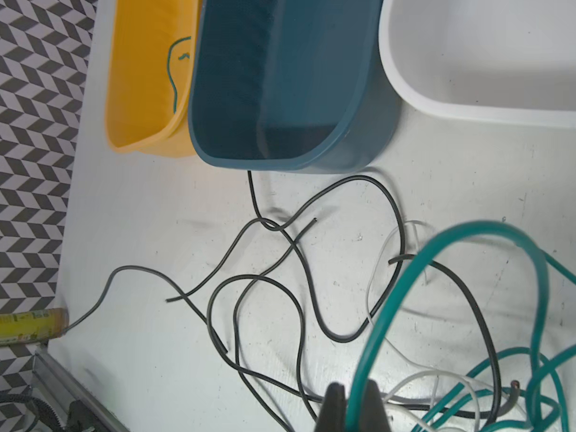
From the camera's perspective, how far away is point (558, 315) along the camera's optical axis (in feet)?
0.446

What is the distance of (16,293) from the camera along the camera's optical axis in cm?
66.1

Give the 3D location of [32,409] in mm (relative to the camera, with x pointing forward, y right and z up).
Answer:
(630, -434, -314)

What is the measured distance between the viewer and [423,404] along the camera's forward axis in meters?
0.179

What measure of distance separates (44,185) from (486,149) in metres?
0.756

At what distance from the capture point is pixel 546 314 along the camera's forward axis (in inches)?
5.43

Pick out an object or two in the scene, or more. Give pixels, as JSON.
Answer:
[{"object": "green cable", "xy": [373, 348]}]

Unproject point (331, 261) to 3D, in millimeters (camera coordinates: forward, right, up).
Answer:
(242, 36, -33)

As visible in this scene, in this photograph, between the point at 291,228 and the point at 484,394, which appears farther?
the point at 291,228

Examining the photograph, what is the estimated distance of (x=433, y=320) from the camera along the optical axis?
17.9cm

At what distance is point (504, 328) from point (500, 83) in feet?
0.424

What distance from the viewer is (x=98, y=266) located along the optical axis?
0.539m

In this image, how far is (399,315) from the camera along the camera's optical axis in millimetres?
195

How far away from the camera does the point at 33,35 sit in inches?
25.61

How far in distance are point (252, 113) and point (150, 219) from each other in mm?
230

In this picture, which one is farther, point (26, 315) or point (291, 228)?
point (26, 315)

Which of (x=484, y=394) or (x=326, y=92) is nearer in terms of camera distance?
(x=484, y=394)

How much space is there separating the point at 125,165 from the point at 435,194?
18.76 inches
